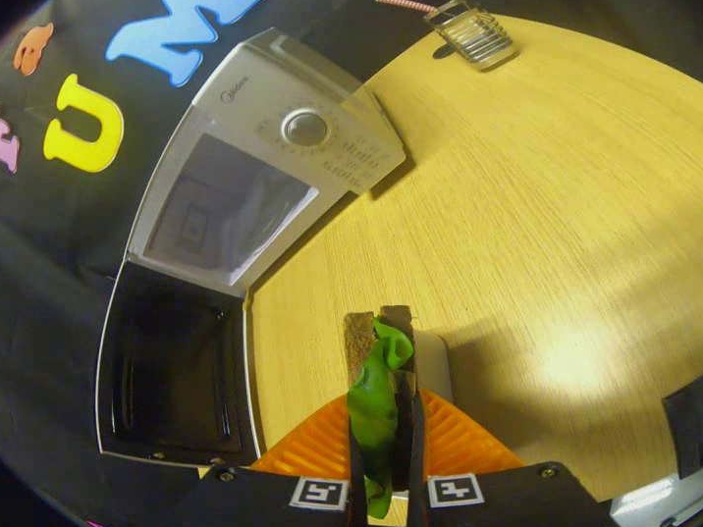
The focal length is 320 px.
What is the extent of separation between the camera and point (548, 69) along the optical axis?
25.5cm

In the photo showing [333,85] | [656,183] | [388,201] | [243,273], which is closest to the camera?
[656,183]

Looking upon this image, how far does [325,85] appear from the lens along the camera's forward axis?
275mm

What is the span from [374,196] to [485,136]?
0.526 ft

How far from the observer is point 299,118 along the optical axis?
272 millimetres

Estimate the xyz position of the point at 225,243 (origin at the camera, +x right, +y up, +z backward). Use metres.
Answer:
(-0.197, 0.035, -0.474)

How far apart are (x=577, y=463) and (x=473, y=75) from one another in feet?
1.662

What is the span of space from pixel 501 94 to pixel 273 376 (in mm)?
497

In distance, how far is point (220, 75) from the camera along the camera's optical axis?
0.219 m

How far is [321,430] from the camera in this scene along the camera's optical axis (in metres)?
0.100

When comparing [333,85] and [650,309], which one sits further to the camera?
[333,85]

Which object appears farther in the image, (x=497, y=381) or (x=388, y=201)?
(x=388, y=201)

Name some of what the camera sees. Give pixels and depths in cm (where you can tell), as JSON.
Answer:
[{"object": "striped straw", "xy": [406, 3]}, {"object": "food", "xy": [377, 397]}, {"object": "microwave", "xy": [271, 157], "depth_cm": 32.7}, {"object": "clear glass", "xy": [472, 34]}, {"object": "orange ribbed plate", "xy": [453, 444], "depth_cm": 8.6}, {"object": "tabletop", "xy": [585, 226], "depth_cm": 16.9}]

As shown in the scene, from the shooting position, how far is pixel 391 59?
569 mm

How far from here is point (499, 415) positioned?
161mm

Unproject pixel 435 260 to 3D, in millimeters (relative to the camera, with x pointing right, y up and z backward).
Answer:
(70, 3, -263)

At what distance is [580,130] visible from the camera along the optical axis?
0.648 feet

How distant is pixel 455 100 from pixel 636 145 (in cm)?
26.8
